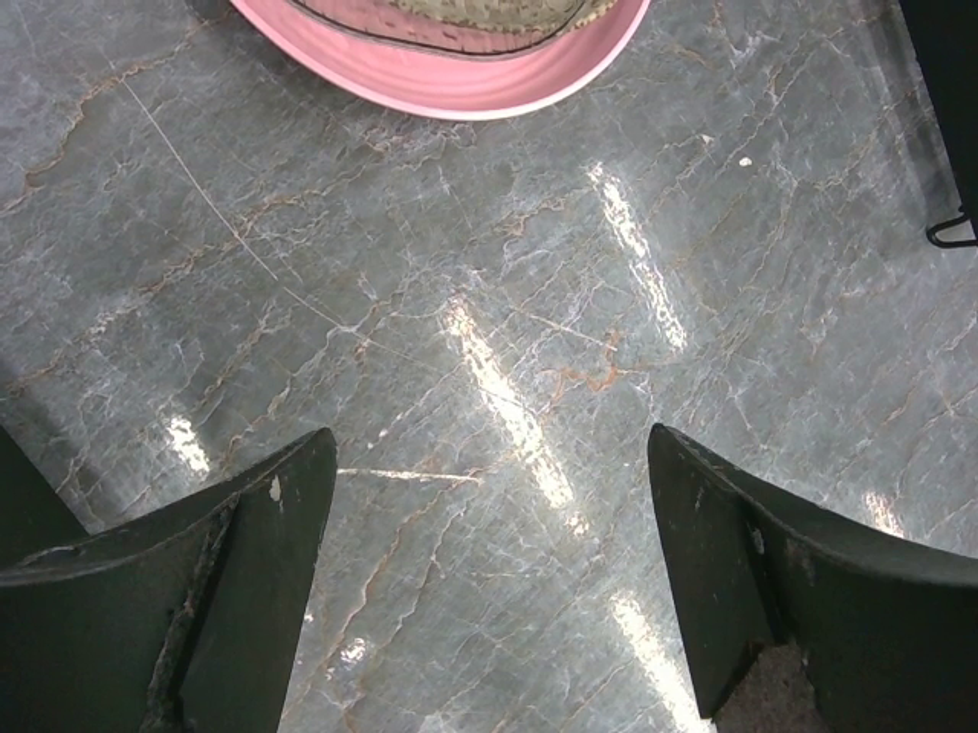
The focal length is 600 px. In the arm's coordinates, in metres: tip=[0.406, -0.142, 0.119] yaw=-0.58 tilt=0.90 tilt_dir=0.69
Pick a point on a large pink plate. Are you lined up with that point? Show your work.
Large pink plate: at (450, 87)
Where the gripper would land if lowered straight down: (405, 404)
Gap right in the picture ≈ 0.012 m
Gap up in the picture ≈ 0.122 m
Picture right, in the arm's axes = (cos(yaw), sin(yaw)) = (cos(-0.58), sin(-0.58)) = (0.836, -0.548)
Picture up, in the arm's axes = (-sin(yaw), cos(yaw)) = (0.548, 0.836)
Move = gap right × picture right + gap up × picture up = 0.012 × (0.836, -0.548) + 0.122 × (0.548, 0.836) = (0.077, 0.095) m
New position = tip + move = (0.406, -0.142) + (0.077, 0.095) = (0.483, -0.047) m
Distance to move = √(0.077² + 0.095²) = 0.122 m
Lined up (within 0.02 m)? 0.122 ≥ 0.02, so no
